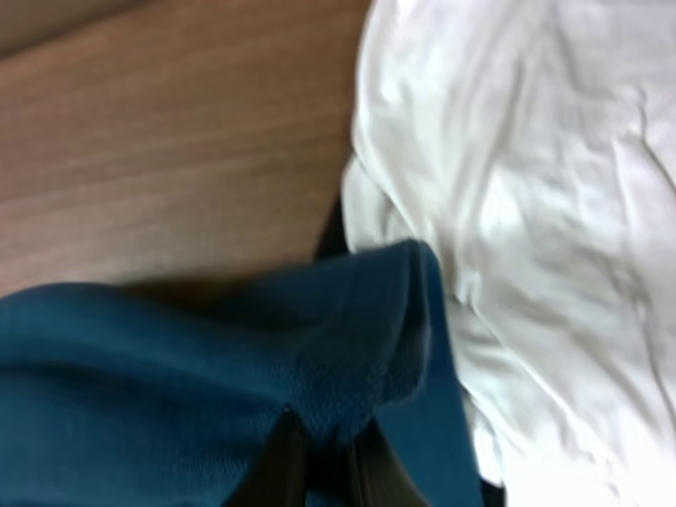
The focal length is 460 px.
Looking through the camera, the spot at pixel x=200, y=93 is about 26.9 cm away.
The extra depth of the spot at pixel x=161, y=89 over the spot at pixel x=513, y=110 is 6.4 cm.
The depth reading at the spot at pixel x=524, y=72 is 21.1 cm.
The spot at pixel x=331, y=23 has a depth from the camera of 25.3 cm.
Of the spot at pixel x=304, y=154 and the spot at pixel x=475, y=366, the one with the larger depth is the spot at pixel x=304, y=154.
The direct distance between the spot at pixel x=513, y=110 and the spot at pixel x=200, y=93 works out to 17.5 cm.
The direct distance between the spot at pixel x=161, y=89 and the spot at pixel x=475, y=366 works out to 23.7 cm.
